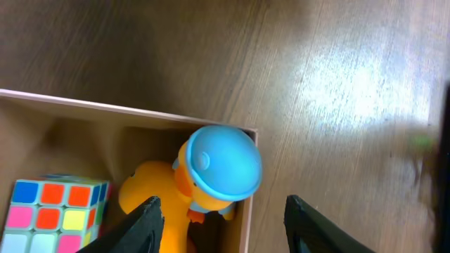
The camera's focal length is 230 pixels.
[request] My fingers need to get to the colour-tiled puzzle cube located at (57, 211). Left or right, up or down, forward or back, by how much each (metres)?
[reply] 0.132 left, then 0.066 down, then 0.060 forward
[request] How far ahead along the tool axis is the block located at (21, 218) from the TCP (metres)? Digits only.
[reply] 0.054
[request] Please say if the block located at (21, 218) is on the left or right of the tool.
[reply] left
[request] Should the gripper go up or down in the onboard camera view so it's aimed squarely at the block located at (21, 218)?
[reply] down
